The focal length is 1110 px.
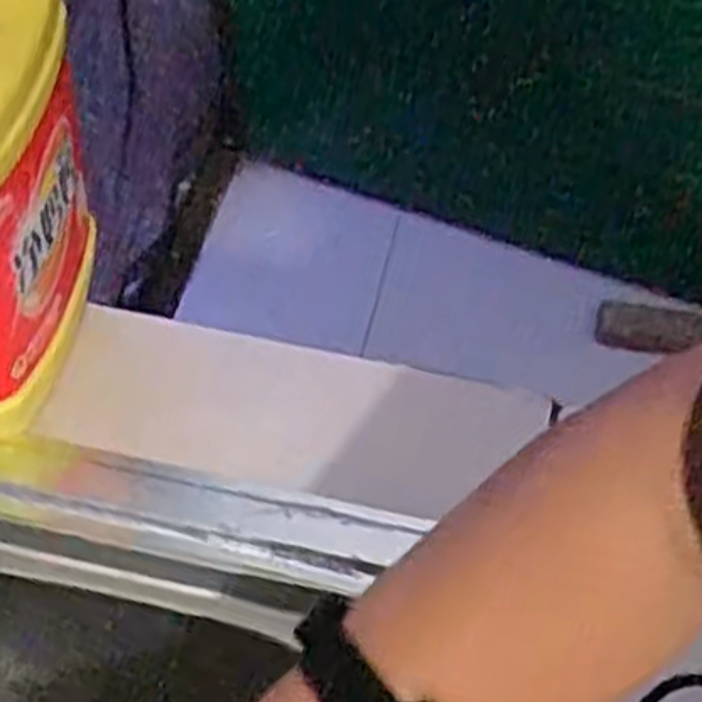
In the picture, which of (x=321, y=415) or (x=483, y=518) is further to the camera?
(x=321, y=415)

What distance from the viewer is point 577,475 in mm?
336

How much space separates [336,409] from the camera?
0.602 metres

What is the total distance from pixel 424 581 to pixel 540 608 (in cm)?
3.7

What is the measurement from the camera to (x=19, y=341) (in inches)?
19.35

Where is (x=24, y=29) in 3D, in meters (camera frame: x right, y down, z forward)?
(-0.133, -0.130, 0.466)

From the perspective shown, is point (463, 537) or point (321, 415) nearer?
point (463, 537)

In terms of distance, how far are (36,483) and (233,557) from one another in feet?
0.342

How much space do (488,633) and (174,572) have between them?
21.9cm

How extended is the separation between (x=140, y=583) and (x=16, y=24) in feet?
0.817

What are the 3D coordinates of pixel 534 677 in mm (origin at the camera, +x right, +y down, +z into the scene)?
(56, 99, 333)

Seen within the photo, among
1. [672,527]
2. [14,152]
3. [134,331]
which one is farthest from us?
[134,331]

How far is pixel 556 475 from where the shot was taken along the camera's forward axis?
0.340m

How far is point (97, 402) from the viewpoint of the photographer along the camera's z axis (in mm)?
614

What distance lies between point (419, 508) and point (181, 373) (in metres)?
0.152

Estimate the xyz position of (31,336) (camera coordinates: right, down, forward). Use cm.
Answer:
(-14.4, -0.6, 49.9)

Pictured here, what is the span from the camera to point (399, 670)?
0.335 meters

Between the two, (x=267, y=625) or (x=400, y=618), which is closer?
(x=400, y=618)

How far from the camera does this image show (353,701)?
339 millimetres

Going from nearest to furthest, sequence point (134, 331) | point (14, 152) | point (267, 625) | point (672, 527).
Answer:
point (672, 527)
point (14, 152)
point (267, 625)
point (134, 331)

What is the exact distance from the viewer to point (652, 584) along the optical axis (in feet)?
1.080

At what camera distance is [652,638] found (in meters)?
0.333
